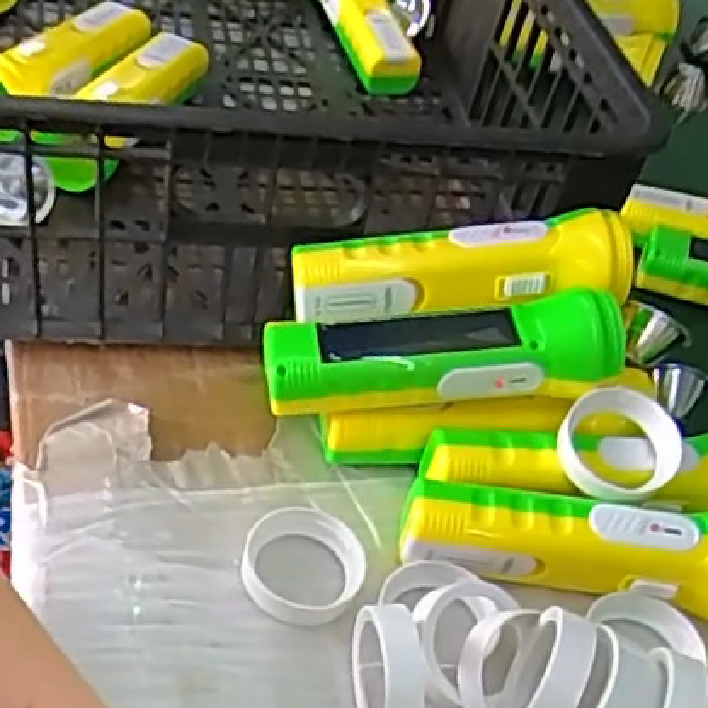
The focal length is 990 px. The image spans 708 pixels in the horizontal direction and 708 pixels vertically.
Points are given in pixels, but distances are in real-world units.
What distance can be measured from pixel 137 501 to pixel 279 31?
428mm

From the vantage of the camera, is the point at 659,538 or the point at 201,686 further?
the point at 659,538

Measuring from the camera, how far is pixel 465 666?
378mm

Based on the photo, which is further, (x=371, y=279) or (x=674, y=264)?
(x=674, y=264)

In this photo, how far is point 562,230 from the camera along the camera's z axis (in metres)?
0.465

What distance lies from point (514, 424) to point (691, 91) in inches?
15.53

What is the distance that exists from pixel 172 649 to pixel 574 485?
185mm

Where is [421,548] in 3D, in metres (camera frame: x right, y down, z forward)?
(0.029, 0.084, 0.419)

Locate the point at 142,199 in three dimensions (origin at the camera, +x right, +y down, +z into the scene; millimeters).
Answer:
(-129, -92, 607)

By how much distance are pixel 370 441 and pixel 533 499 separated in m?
0.085

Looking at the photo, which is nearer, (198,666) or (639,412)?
(198,666)

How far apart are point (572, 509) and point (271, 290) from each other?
0.231 meters

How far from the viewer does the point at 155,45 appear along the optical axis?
2.079 feet

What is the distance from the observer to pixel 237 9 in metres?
0.756

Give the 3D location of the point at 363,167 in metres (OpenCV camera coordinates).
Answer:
(0.003, -0.081, 0.455)

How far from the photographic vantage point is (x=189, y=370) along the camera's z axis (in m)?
0.509

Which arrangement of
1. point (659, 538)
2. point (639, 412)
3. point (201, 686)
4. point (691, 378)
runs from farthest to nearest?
1. point (691, 378)
2. point (639, 412)
3. point (659, 538)
4. point (201, 686)

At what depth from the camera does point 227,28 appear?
740 millimetres

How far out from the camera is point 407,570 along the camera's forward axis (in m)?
0.425

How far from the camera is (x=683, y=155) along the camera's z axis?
92.5cm

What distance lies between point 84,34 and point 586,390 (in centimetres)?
39.5

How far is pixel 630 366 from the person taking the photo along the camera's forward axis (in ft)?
1.582

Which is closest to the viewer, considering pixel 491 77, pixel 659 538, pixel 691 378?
pixel 659 538
